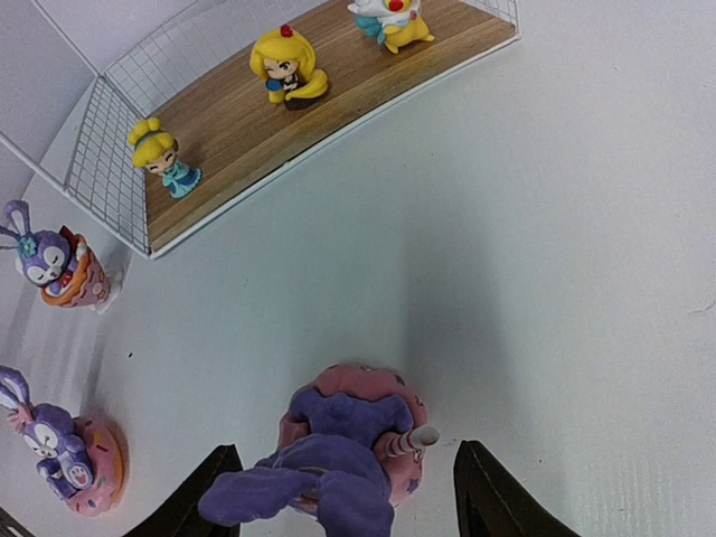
- Which way in the onboard image, up or down, gets the tool pointing at the toy at x=282, y=60? Answer in a sentence.
- Head up to aim at the toy at x=282, y=60.
- Along the tool's pointing axis, how far past the tip is the purple long-eared bunny at x=46, y=425? Tell me briefly.
- About 3.9 cm along the axis.
- Is it a move to the right to line the TCP up with the purple long-eared bunny at x=46, y=425? Answer yes or no.
- no
- Is the toy at x=282, y=60 to the gripper's left or to its right? Tell me briefly.
- Left!
- Homework: given the wrist camera view, must the robot's hand move up or down to point directly at the purple long-eared bunny at x=46, y=425? Tell me briefly.
- Down in the wrist-cam view.
